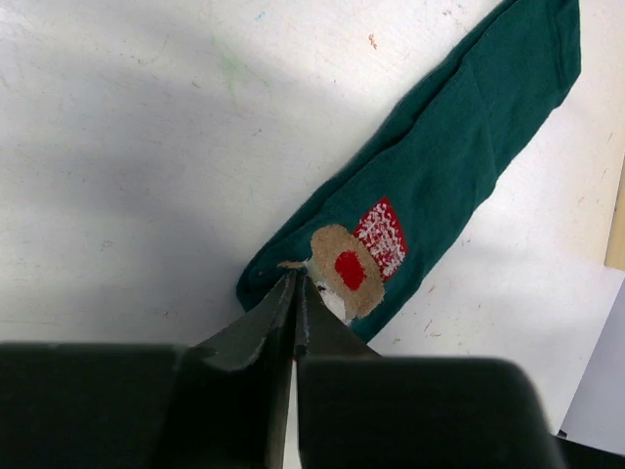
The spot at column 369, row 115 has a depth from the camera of 17 cm.
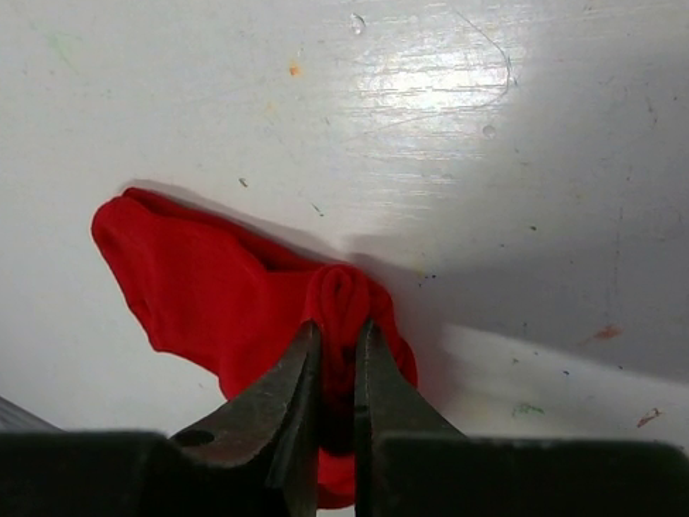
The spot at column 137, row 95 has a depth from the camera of 17 cm.
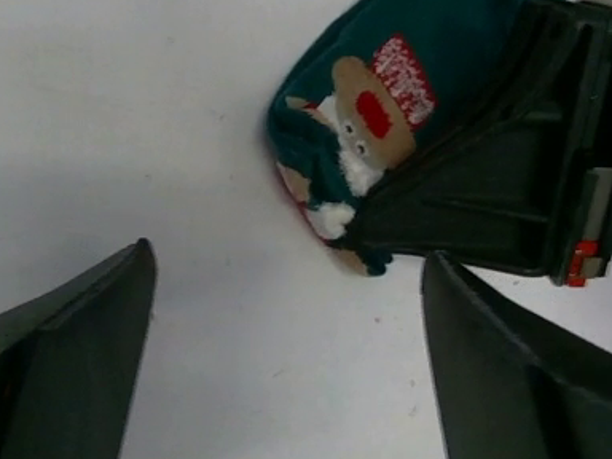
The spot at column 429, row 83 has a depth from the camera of 27 cm.
